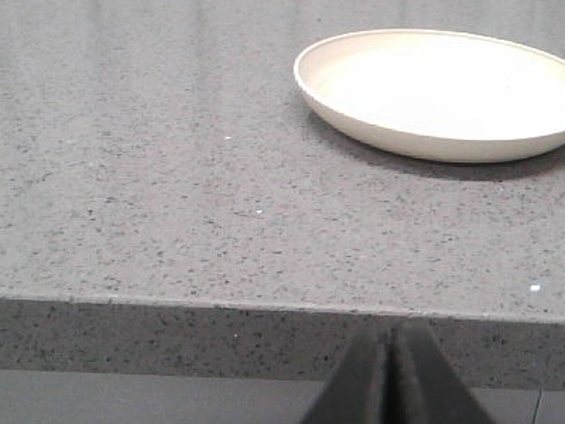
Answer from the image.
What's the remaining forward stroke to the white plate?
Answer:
37.1 cm
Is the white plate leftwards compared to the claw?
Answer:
No
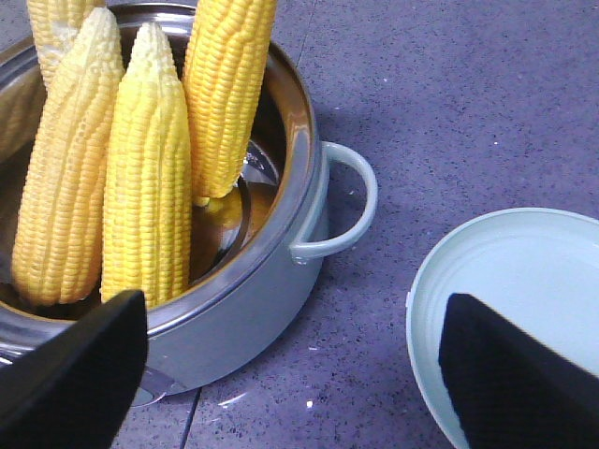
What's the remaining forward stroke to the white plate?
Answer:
21.1 cm
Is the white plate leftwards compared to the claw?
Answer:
No
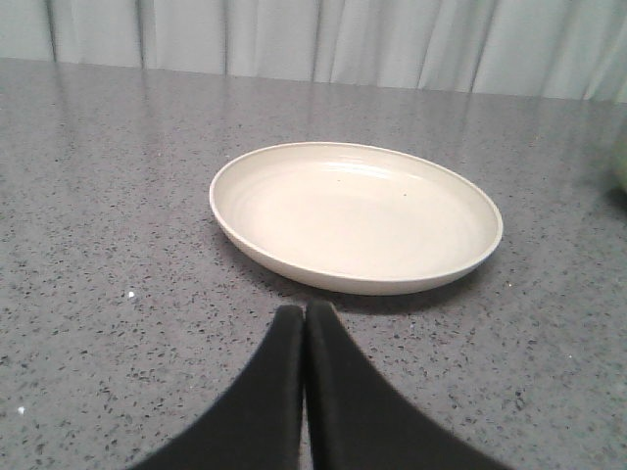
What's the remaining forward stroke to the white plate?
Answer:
22.5 cm
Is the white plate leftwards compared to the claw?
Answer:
No
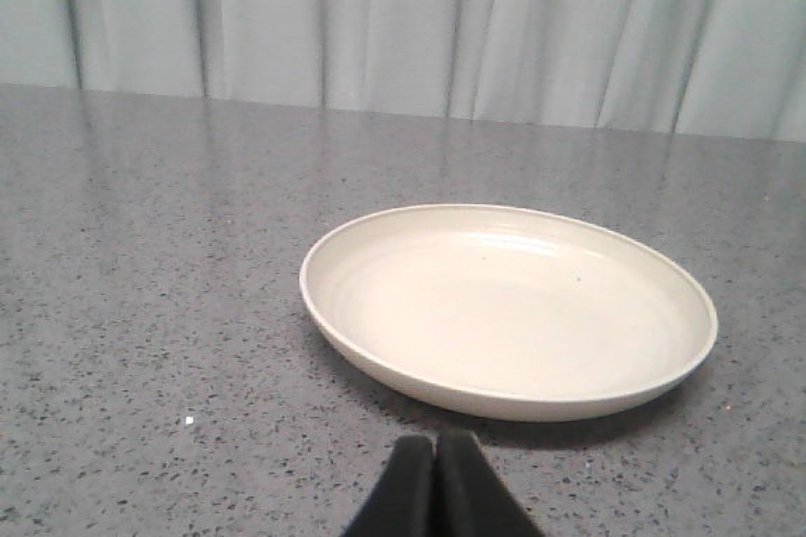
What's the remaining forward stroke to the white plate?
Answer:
22.7 cm
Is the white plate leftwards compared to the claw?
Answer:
No
